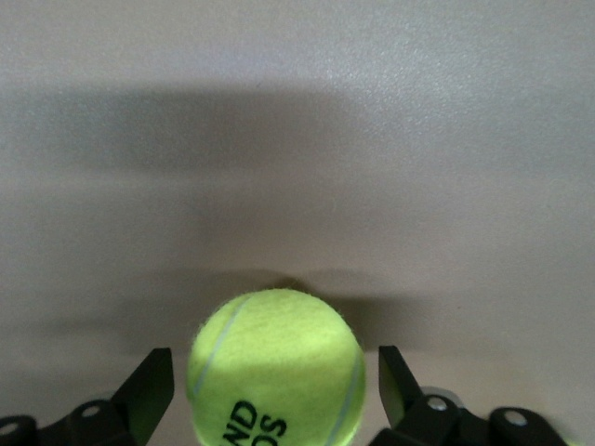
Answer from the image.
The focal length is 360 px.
[request] Exercise: find the lateral displacement from the fingertips to the tennis ball located at <276, 367>. (in cm)
[reply] 0.3 cm to the right
